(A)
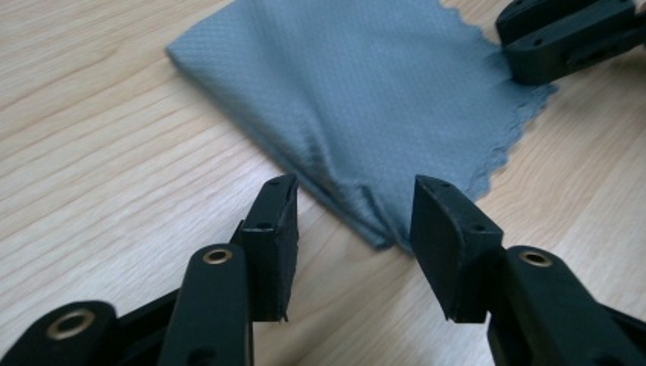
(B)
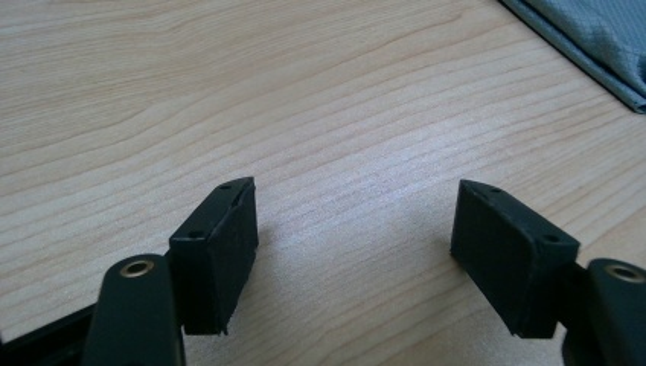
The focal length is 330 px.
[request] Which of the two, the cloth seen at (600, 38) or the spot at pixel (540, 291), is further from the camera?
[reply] The cloth seen at (600, 38).
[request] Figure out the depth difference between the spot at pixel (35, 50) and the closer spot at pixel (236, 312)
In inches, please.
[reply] 2.2 inches.
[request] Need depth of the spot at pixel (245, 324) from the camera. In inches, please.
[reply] 3.7 inches.
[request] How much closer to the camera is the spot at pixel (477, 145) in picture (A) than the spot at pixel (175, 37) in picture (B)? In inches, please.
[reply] 1.0 inches.
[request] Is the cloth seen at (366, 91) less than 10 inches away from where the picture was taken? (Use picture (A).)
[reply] Yep.
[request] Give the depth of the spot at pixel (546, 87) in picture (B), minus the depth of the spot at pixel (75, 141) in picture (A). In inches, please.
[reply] 0.9 inches.
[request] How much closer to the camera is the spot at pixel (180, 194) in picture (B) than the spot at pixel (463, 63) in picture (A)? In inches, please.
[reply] 1.5 inches.
